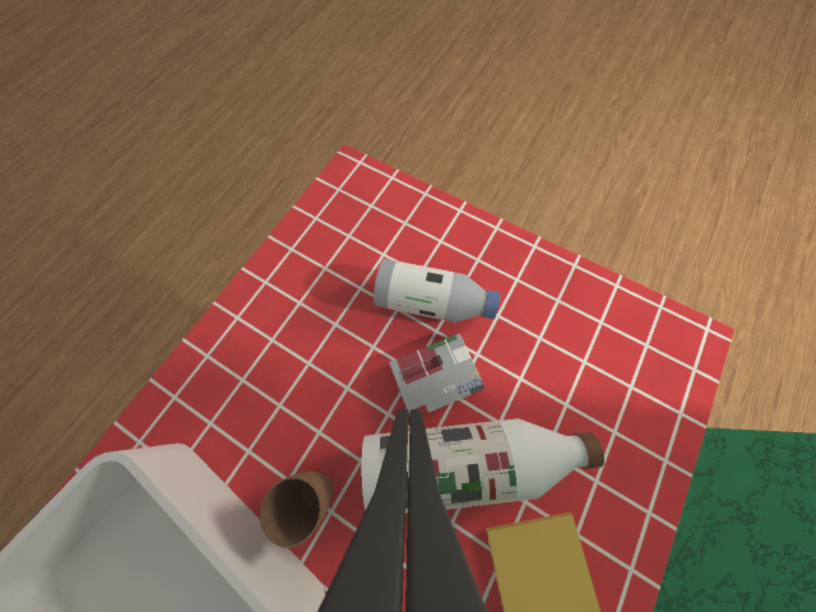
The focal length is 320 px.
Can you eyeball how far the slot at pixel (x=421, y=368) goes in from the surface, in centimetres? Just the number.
0.7

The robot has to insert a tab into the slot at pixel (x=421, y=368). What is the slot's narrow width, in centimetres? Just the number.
1.1

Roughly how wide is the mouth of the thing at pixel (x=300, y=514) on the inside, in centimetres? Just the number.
4.5

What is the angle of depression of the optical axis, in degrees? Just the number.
71

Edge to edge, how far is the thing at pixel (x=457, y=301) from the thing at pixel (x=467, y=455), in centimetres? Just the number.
10.1

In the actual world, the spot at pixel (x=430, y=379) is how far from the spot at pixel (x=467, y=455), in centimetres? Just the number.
8.4

